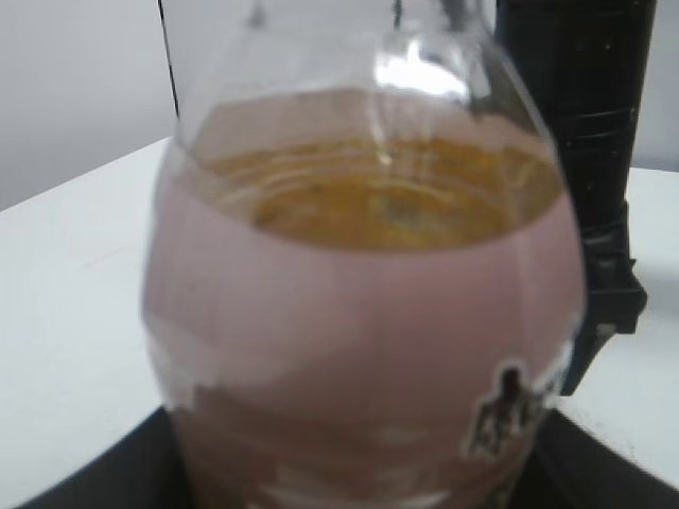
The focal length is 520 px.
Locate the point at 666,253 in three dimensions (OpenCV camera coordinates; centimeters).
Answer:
(19.3, 1.0, 31.1)

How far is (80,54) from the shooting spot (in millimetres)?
497

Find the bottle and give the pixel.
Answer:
(361,319)

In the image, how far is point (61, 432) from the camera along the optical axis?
205 millimetres

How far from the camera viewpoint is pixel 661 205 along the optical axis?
1.200 ft

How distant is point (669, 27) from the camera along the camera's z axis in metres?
0.38

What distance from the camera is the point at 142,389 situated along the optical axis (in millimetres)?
225

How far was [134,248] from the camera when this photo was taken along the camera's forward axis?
329mm

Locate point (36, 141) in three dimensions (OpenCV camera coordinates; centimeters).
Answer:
(-27.9, -8.8, 48.5)

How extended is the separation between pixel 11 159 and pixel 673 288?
0.52 metres

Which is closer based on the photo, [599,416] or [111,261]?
[599,416]

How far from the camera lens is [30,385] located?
0.746 feet

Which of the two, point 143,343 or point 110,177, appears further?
point 110,177

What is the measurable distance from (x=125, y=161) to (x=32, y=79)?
11.5cm

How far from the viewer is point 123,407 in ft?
0.71

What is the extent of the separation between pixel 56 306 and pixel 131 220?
9.9cm

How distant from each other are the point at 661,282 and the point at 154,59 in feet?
1.69

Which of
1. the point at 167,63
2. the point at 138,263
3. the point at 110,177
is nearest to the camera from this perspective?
the point at 138,263
